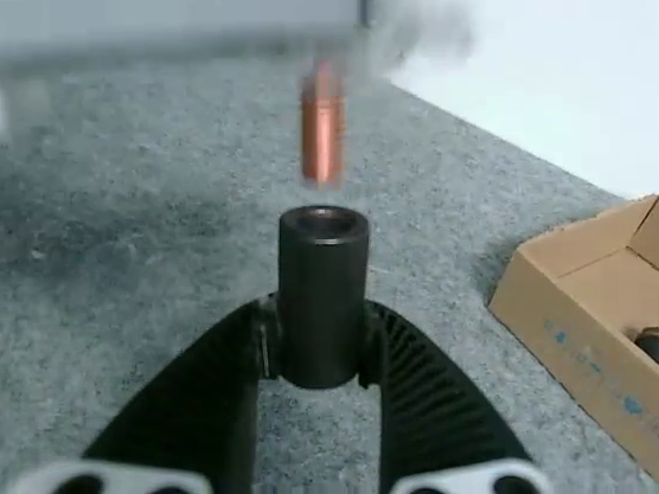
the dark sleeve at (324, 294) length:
4 cm
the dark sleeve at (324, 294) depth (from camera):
11 cm
